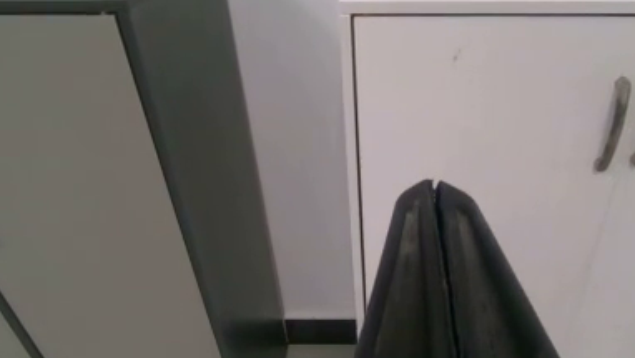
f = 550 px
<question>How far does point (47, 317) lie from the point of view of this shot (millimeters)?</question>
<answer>659 mm.</answer>
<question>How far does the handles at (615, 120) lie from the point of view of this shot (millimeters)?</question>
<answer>426 mm.</answer>
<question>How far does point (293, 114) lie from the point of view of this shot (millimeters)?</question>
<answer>757 mm.</answer>
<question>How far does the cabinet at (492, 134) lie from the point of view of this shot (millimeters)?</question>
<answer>454 mm.</answer>
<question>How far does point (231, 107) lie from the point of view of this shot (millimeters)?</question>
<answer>694 mm.</answer>
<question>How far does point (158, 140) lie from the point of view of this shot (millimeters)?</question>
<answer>509 mm.</answer>
